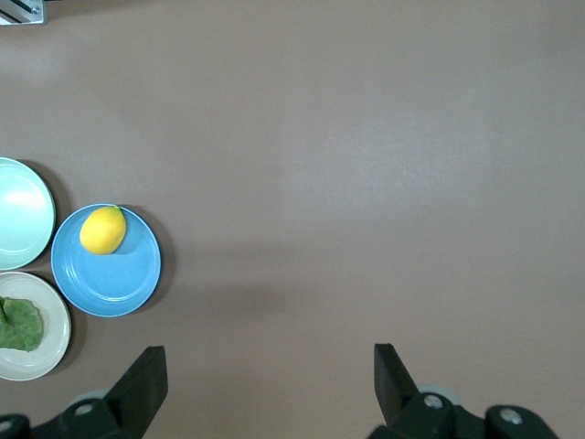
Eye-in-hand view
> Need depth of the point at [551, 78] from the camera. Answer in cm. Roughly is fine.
Around 57 centimeters.
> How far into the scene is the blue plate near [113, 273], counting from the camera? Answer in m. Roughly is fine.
I'd say 0.63 meters.
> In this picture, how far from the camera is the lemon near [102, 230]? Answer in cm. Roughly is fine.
57 centimeters, roughly.
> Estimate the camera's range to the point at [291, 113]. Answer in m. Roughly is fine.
The point at [291, 113] sits about 0.60 meters away.
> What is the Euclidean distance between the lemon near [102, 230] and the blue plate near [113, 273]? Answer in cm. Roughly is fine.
Looks like 10 centimeters.
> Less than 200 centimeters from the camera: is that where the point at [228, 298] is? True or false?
true
